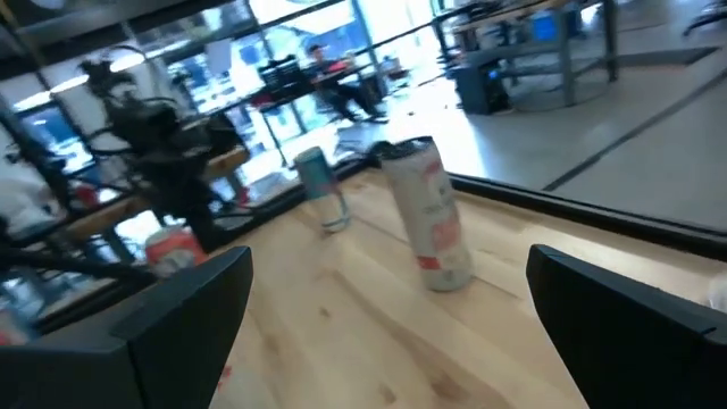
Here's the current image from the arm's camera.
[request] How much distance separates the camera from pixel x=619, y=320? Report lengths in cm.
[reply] ~7.3 centimetres
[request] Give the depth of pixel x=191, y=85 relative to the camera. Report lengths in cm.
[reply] ~425.0 centimetres
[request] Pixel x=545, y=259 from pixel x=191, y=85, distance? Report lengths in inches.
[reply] ~189.2 inches
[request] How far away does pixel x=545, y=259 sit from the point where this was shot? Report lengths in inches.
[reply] ~3.8 inches
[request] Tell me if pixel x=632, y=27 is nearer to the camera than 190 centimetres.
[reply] no
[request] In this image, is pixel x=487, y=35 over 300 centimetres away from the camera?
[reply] yes
